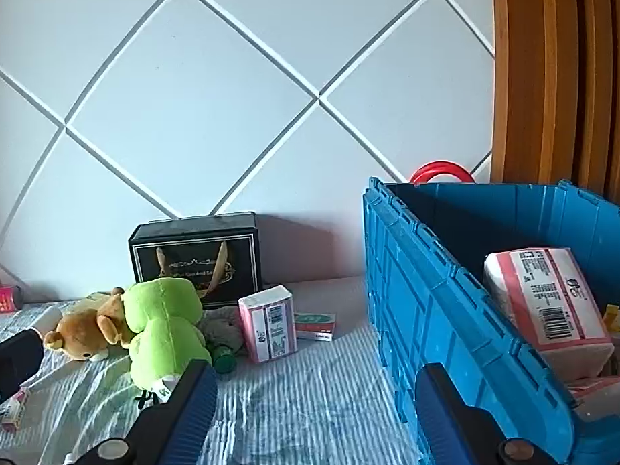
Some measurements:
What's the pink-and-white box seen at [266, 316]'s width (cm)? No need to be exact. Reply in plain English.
To fit around the pink-and-white box seen at [266, 316], the fingers should spread 9 centimetres.
